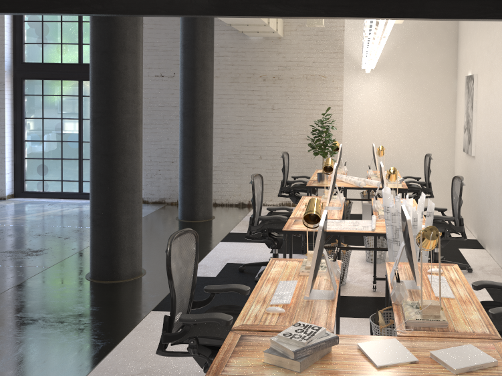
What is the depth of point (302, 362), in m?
2.699
